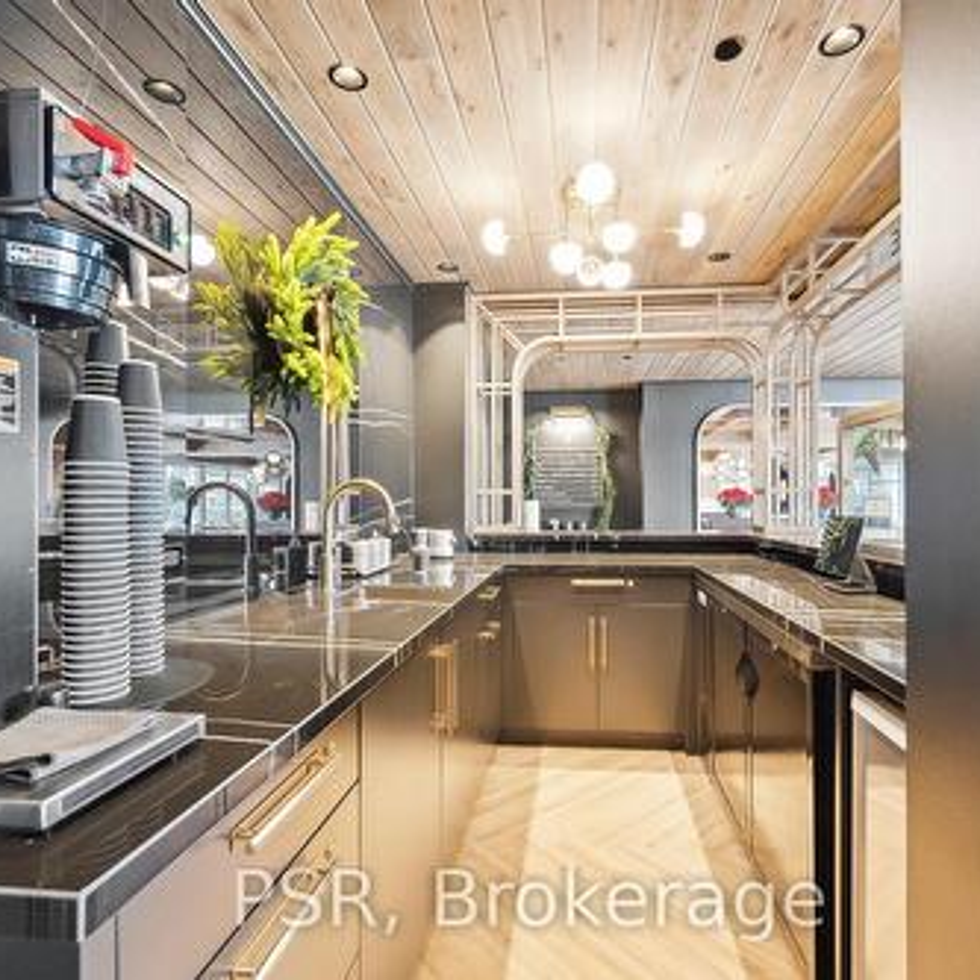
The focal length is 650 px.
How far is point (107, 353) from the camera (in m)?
1.073
